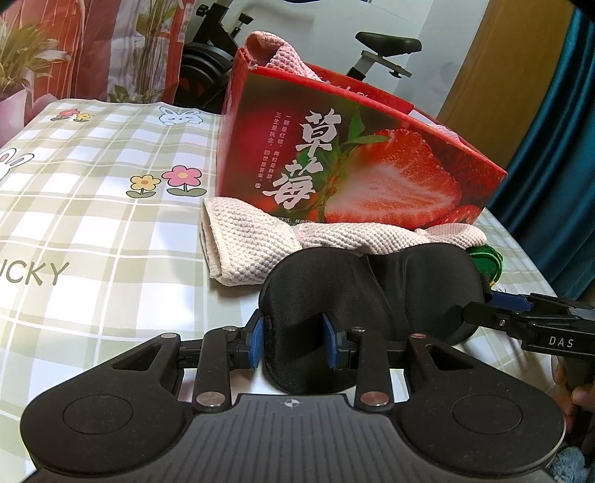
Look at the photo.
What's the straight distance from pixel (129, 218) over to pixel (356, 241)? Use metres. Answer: Around 0.180 metres.
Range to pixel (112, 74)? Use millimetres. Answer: Around 461 millimetres.
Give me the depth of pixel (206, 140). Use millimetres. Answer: Around 329 millimetres.
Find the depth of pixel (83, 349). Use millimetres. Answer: Around 115 millimetres.
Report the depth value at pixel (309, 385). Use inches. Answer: Around 5.4 inches.
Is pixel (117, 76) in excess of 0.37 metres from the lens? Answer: Yes.
